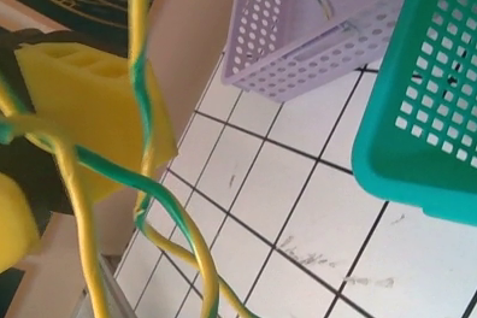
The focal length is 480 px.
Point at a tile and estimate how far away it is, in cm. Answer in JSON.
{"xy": [422, 266], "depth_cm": 35.2}
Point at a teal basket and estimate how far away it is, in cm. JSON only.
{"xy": [467, 136], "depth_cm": 32.3}
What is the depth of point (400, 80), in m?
0.30
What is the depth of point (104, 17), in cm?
73.9
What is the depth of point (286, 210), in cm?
49.7
